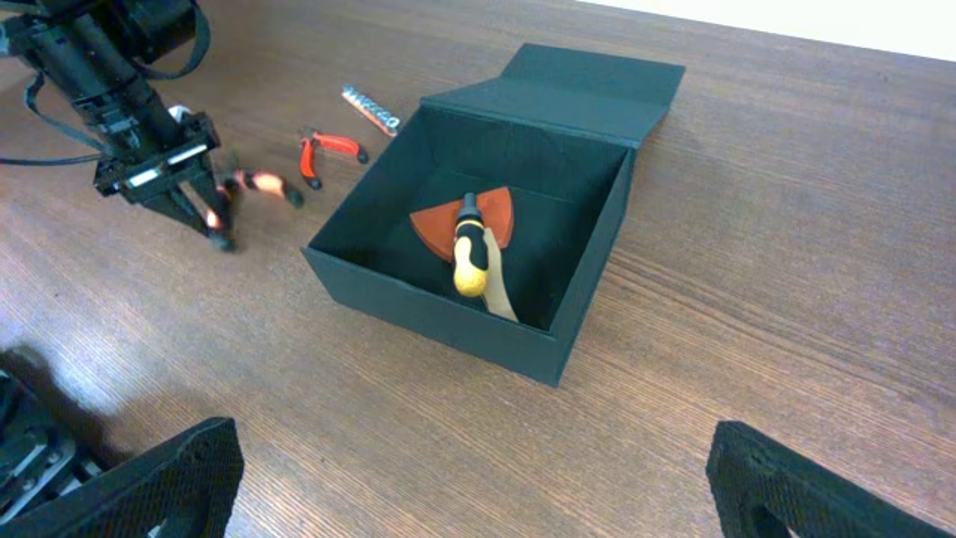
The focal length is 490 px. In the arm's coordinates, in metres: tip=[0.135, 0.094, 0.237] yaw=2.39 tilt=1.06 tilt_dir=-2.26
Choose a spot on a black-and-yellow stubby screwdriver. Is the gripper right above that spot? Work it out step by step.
Black-and-yellow stubby screwdriver: pixel (469, 229)
Going straight down, the gripper lands: below the picture
Gap right in the picture ≈ -0.029 m
Gap up in the picture ≈ 0.227 m
Picture right, in the arm's axes = (cos(yaw), sin(yaw)) = (cos(2.39), sin(2.39)) = (-0.731, 0.683)
Picture up, in the arm's axes = (-sin(yaw), cos(yaw)) = (-0.683, -0.731)
Move = gap right × picture right + gap up × picture up = -0.029 × (-0.731, 0.683) + 0.227 × (-0.683, -0.731) = (-0.134, -0.186) m
Target = tip + move = (0.135, 0.094) + (-0.134, -0.186) = (0.001, -0.092) m
Length of the move = √((-0.134)² + (-0.186)²) = 0.229 m
Lined up (within 0.02 m)? 0.229 ≥ 0.02, so no
